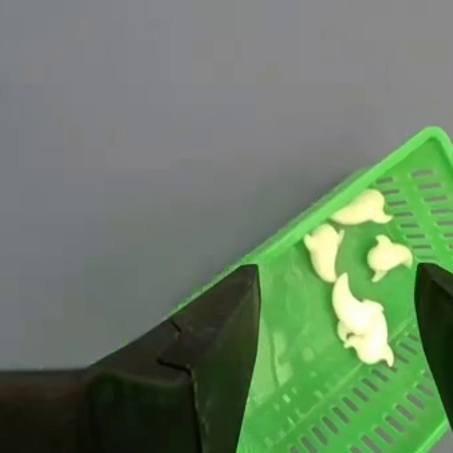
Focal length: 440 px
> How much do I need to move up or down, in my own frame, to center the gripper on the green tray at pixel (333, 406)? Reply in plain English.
To line the gripper up with the green tray in its own frame, it must move 10.9 centimetres down.
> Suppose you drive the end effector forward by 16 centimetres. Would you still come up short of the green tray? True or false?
False.
